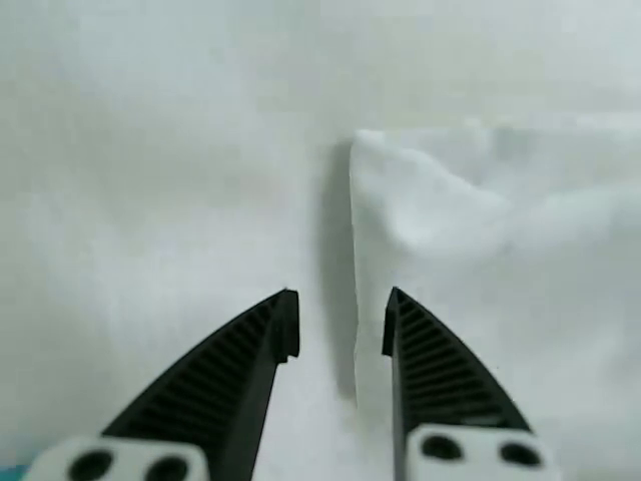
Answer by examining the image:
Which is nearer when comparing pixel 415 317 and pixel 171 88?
pixel 415 317

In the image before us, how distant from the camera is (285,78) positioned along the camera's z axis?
16.2cm

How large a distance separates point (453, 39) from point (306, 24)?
5.1 cm

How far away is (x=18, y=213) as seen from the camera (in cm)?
18.0

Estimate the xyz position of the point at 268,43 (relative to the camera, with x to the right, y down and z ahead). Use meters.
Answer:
(-0.018, -0.069, 0.159)

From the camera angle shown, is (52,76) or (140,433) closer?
(140,433)

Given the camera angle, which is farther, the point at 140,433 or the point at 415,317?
the point at 415,317

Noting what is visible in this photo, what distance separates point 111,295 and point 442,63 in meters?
0.16

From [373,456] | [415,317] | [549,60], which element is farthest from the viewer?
[373,456]

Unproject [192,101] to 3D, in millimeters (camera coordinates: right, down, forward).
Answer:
(-46, -50, 165)

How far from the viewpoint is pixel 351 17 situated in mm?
156

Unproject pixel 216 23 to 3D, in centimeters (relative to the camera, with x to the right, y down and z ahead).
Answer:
(-3.6, -7.5, 15.7)

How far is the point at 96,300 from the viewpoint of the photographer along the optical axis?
191mm

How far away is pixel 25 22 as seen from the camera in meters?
0.16

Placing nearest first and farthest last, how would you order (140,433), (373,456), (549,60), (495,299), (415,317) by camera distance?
(140,433) → (415,317) → (549,60) → (495,299) → (373,456)

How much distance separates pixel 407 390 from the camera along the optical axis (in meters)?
0.09

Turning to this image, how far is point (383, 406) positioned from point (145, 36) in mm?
178

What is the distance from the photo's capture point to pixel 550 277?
18.5 centimetres

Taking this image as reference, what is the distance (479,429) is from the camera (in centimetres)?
7.8

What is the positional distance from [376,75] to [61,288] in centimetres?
15.3

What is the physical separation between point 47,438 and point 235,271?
5.04 inches

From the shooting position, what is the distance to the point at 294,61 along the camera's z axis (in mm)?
160

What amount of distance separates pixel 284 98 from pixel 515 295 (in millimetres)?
121
